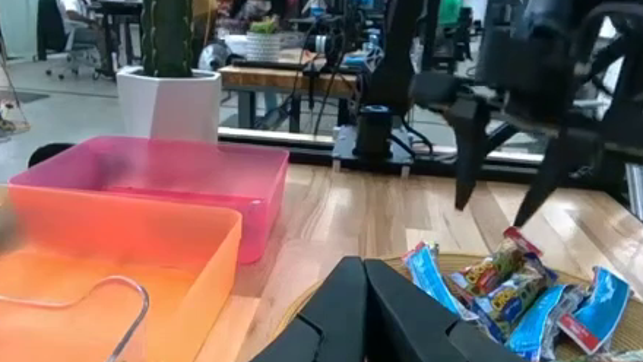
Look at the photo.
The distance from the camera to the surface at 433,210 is 61.4 cm.
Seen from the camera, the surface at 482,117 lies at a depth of 38.1 cm.
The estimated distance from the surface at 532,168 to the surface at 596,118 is 42.6 cm.
